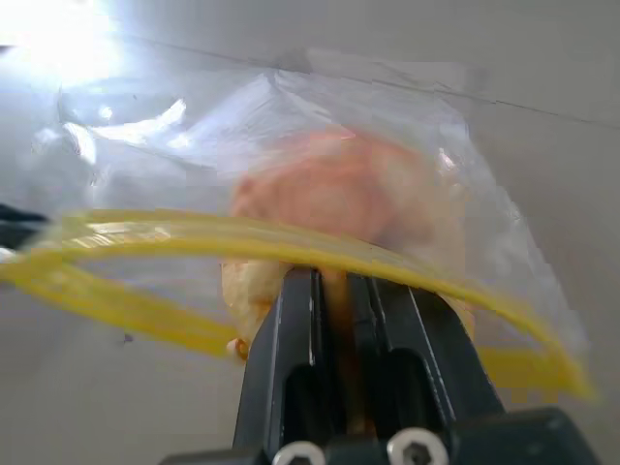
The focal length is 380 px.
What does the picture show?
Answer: A black gripper reaches into a clear bag with a yellow rim, towards a rounded orange and cream item on a pale grey surface.
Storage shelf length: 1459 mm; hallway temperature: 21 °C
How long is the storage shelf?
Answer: 1459 mm
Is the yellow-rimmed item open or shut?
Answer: It is open.
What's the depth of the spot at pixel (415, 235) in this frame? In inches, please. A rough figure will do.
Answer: 4 inches
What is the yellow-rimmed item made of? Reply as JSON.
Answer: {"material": "plastic"}
